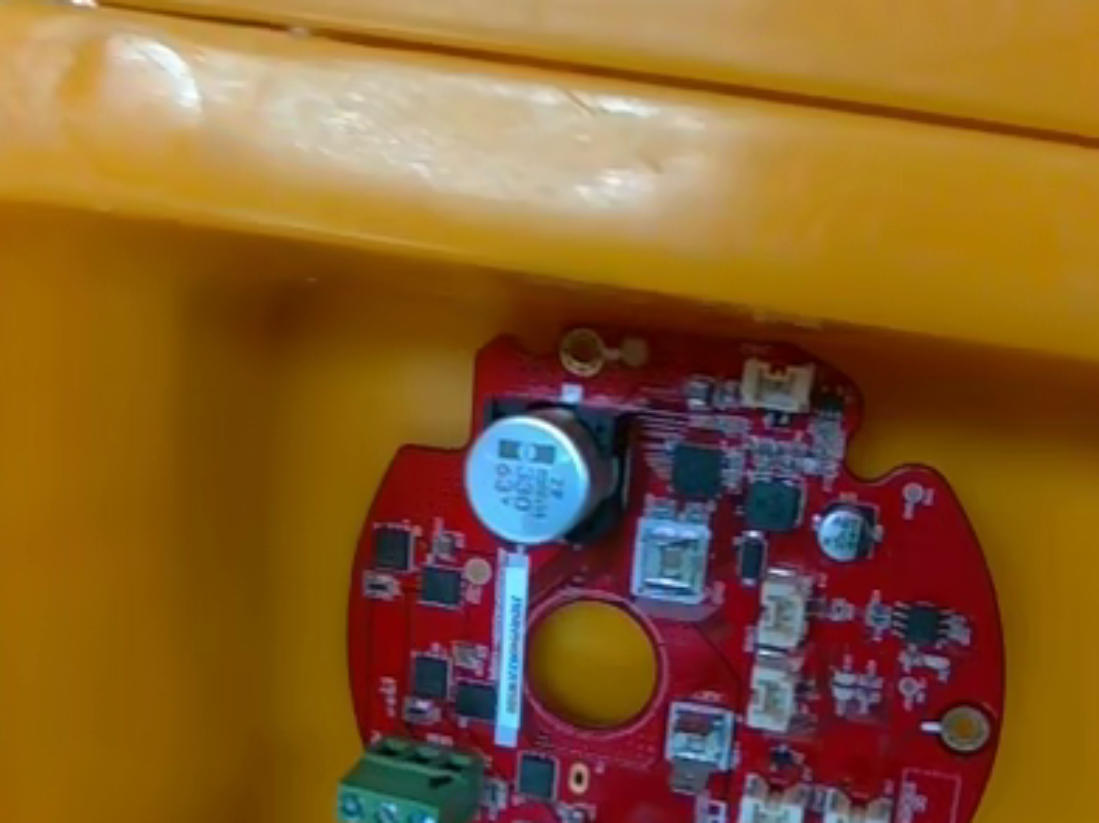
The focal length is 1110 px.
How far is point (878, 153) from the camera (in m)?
0.082
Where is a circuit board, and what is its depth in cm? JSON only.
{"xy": [827, 695], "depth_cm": 14.6}
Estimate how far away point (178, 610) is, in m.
0.142
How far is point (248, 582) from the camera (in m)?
0.158
